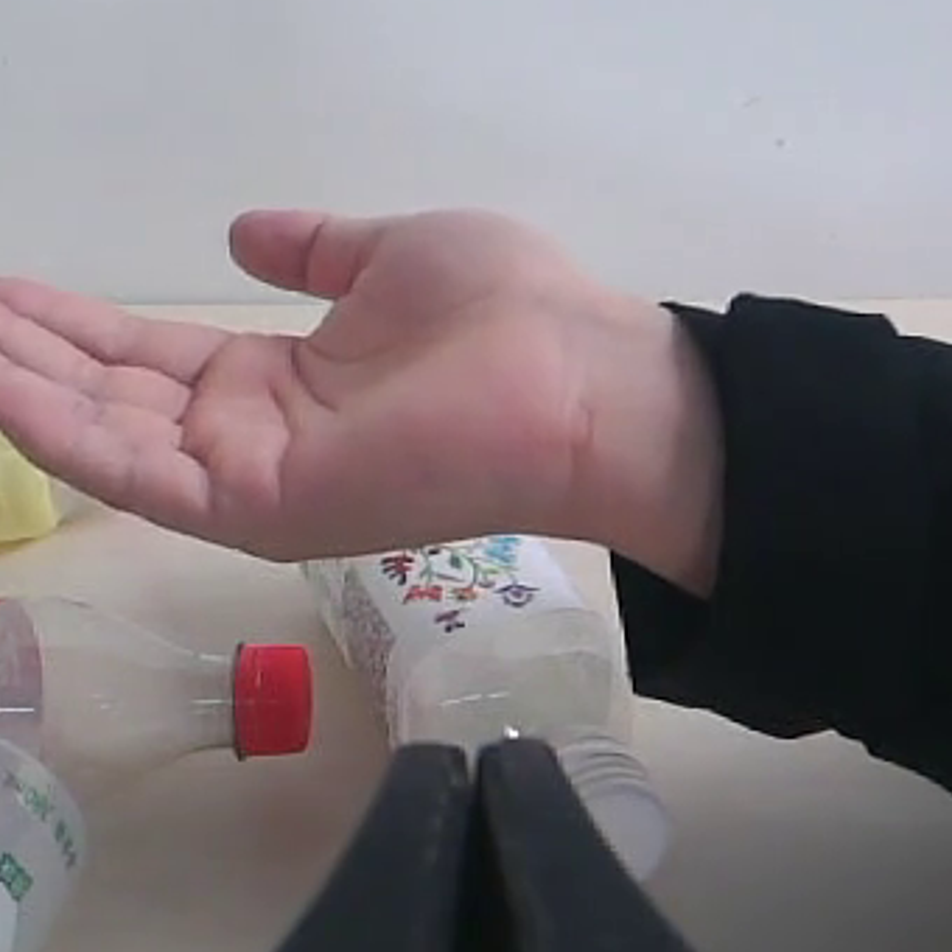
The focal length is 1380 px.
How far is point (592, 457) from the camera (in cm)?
25.1
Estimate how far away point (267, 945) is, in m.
0.36
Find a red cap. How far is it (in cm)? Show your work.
Position in the image: (270, 670)
Endpoints: (273, 645), (273, 754)
Size in the image = 754 − 645 = 109 px
Physical size ≈ 2.8 cm
Distance from the camera = focal length × physical size ÷ size in the image = 1380 × 2.8 ÷ 109 = 35.4 cm
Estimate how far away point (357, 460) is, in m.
0.25
